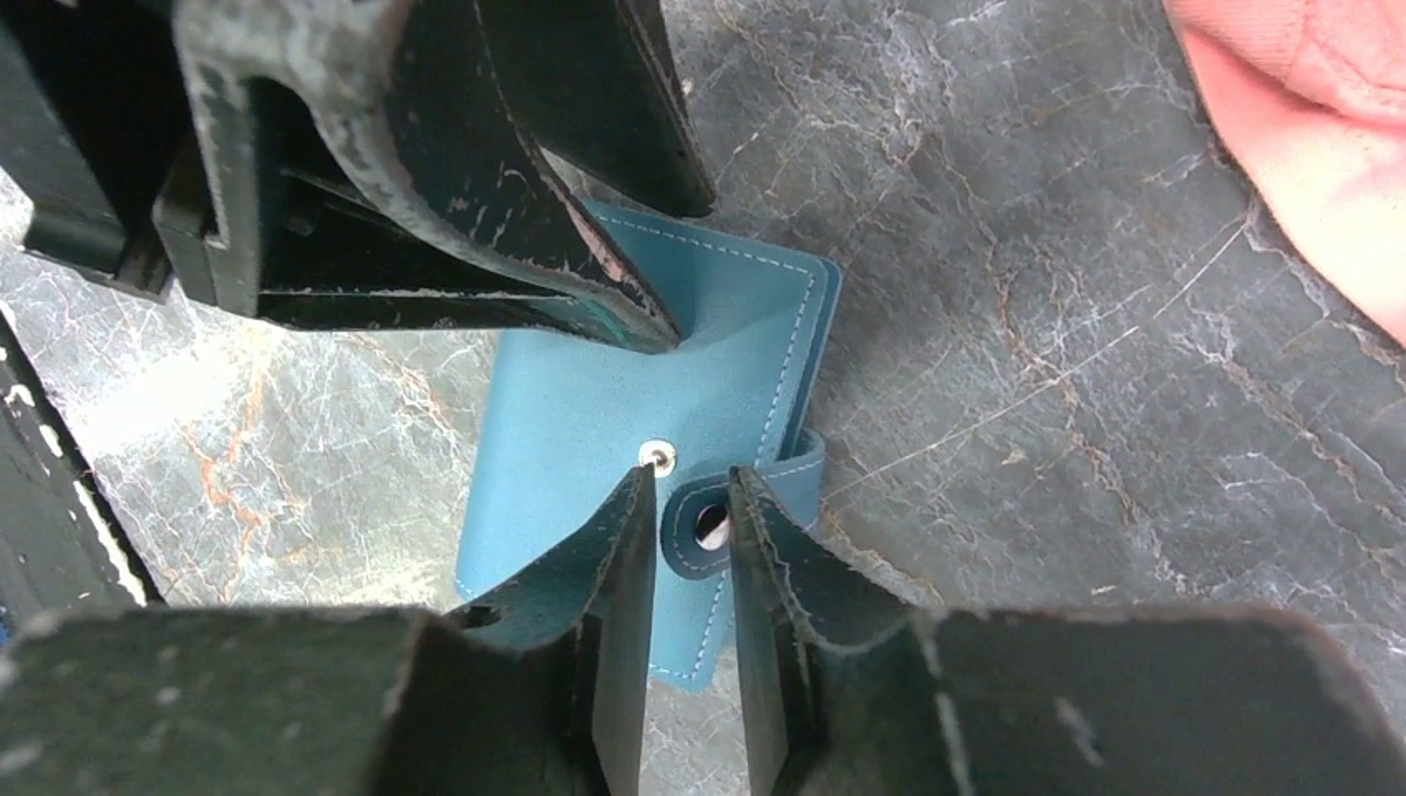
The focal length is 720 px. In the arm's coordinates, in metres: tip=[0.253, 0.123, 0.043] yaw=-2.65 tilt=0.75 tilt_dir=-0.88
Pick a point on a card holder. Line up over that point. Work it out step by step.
Card holder: pixel (592, 405)
Going straight down, the gripper lands at: (702, 466)
Error right in the picture ≈ -0.027 m
Error up in the picture ≈ 0.012 m
Picture right, in the arm's axes = (cos(yaw), sin(yaw)) = (cos(-2.65), sin(-2.65)) = (-0.882, -0.472)
Picture up, in the arm's axes = (-sin(yaw), cos(yaw)) = (0.472, -0.882)
Move = error right × picture right + error up × picture up = -0.027 × (-0.882, -0.472) + 0.012 × (0.472, -0.882) = (0.029, 0.002) m
New position = tip + move = (0.253, 0.123) + (0.029, 0.002) = (0.282, 0.125) m
Distance to move = √(0.029² + 0.002²) = 0.029 m
Lined up before moving (within 0.02 m)? 0.029 ≥ 0.02, so no
